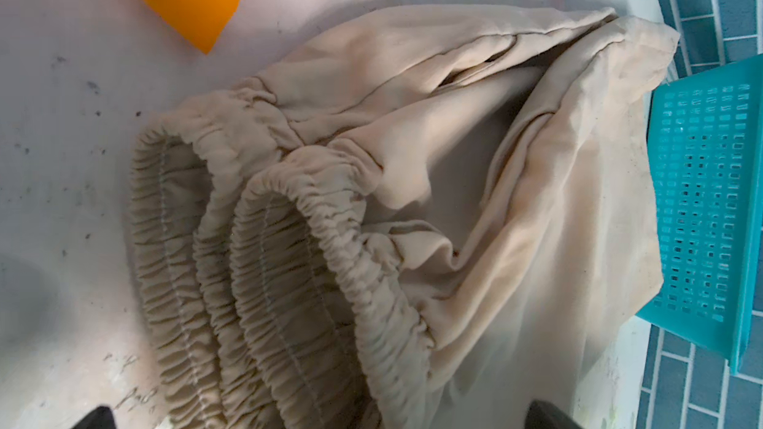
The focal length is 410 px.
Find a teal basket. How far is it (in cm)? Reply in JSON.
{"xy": [712, 112], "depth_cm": 50.8}
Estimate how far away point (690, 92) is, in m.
0.535
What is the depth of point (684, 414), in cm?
65.1
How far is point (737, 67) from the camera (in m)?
0.498
